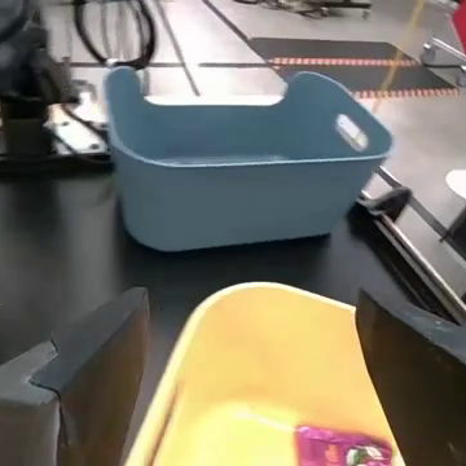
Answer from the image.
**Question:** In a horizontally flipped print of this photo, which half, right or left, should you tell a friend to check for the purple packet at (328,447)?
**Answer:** left

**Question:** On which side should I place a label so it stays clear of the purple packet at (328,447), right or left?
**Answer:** left

